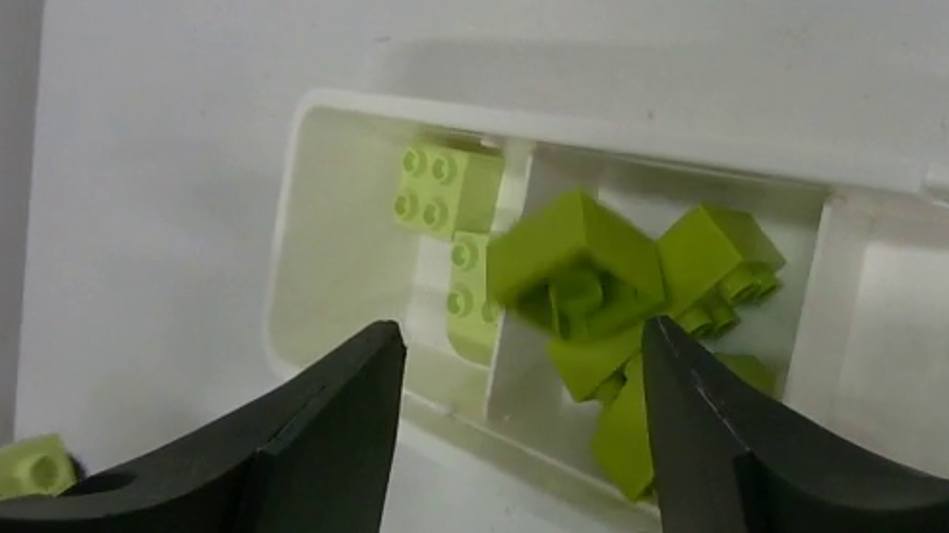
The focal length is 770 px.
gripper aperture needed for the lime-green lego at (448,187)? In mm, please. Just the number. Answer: 37
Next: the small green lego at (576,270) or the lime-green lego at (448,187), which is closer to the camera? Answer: small green lego
